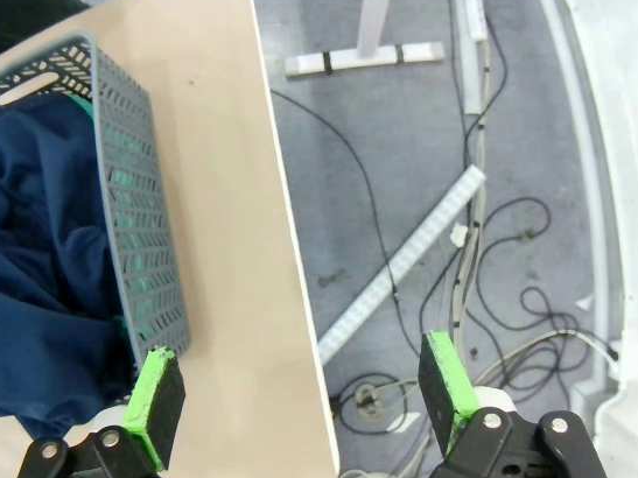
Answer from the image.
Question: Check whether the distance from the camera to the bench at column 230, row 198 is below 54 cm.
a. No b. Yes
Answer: b. Yes

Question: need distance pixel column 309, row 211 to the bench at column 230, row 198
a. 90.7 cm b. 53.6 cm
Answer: a. 90.7 cm

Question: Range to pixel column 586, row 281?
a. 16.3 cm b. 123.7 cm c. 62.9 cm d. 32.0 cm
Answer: b. 123.7 cm

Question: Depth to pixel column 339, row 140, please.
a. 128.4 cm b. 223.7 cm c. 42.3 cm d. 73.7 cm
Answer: a. 128.4 cm

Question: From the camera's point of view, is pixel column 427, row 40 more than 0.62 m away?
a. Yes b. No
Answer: a. Yes

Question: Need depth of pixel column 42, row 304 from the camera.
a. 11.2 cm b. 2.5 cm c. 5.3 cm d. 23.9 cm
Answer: d. 23.9 cm

